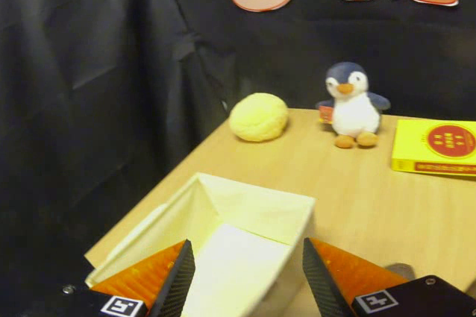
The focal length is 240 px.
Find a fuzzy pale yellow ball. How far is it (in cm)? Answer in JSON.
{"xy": [259, 117], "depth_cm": 65.4}
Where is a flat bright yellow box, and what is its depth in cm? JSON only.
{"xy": [446, 148], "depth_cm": 39.6}
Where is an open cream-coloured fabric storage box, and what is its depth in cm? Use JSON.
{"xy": [236, 239], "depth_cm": 41.3}
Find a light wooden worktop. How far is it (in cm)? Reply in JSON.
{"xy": [430, 224], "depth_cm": 32.0}
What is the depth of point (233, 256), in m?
0.384
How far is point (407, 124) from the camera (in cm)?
52.2
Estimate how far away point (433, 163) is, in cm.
39.2
